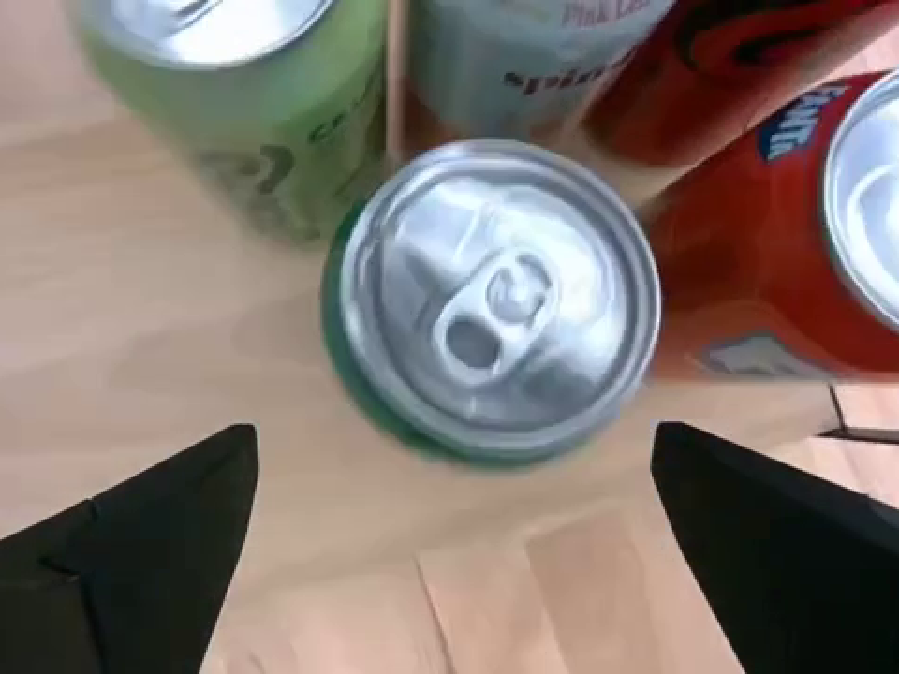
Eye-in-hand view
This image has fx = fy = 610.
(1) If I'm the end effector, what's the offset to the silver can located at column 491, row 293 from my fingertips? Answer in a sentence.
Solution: Using the gripper's own axes, the move from the fingertips to the silver can located at column 491, row 293 is 0.4 centimetres right, 2.8 centimetres up and 0.2 centimetres forward.
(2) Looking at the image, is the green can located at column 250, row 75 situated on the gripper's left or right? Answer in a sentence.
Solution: Aligning the TCP with the green can located at column 250, row 75 requires a shift to the left.
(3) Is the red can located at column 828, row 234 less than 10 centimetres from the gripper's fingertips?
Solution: Yes
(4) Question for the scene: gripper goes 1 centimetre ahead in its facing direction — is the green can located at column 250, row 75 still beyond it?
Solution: Yes
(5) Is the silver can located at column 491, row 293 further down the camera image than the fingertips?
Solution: No.
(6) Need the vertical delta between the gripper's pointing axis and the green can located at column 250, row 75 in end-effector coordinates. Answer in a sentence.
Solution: The end-effector-frame vertical offset from the gripper line to the green can located at column 250, row 75 comes out to 6.3 centimetres up.
